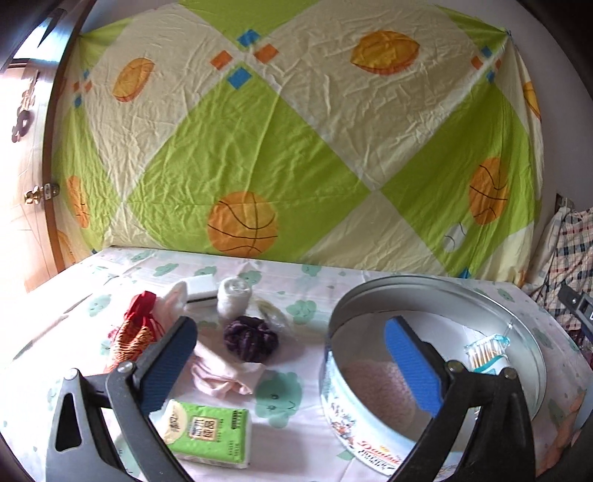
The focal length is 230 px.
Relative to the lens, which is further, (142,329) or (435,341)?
(435,341)

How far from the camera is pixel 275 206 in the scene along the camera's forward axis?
41.6 centimetres

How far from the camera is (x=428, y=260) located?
436 mm

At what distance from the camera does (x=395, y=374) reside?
16.8 cm

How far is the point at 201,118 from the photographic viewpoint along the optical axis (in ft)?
1.17

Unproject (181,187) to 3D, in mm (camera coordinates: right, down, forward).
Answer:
(-223, -135, 416)

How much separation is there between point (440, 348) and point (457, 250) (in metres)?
0.29

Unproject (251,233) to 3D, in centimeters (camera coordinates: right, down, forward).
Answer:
(-7.5, -4.0, 44.7)

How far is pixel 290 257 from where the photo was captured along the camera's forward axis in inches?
18.83

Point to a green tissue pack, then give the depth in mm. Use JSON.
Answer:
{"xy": [208, 432], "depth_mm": 121}

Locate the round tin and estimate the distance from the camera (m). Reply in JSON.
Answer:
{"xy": [345, 412], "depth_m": 0.132}

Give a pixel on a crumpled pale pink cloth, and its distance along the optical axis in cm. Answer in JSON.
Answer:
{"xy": [222, 371], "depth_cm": 18.5}

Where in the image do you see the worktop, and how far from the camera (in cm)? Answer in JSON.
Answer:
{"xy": [304, 289], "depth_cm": 39.2}

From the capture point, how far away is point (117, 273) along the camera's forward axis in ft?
1.27

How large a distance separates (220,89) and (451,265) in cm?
61.5

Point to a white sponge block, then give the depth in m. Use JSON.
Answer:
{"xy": [200, 287], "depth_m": 0.321}

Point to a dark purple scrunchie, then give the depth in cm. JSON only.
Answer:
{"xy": [251, 338], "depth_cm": 23.0}

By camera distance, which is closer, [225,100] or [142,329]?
[142,329]

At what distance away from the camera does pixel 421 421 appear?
0.459ft

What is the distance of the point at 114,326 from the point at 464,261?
0.70 metres

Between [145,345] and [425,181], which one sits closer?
[145,345]

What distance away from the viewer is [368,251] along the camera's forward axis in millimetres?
457

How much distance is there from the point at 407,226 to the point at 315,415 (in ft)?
1.29
